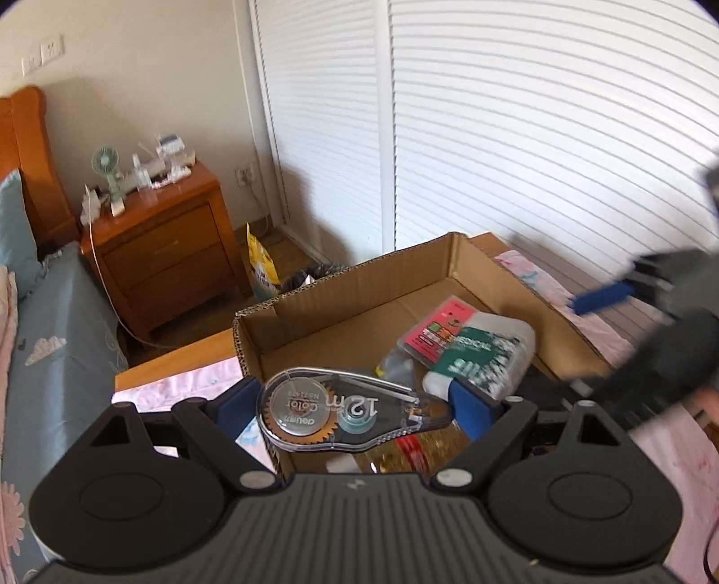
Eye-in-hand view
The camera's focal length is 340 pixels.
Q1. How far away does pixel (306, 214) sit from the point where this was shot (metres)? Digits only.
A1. 1.332

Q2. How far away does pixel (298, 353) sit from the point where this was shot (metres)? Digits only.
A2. 0.329

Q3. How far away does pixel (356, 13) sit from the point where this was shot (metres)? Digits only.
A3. 0.546

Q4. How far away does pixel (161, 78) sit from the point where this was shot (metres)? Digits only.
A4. 0.873

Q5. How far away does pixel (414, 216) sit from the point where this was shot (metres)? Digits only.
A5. 0.756

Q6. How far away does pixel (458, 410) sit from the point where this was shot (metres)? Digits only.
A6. 0.130

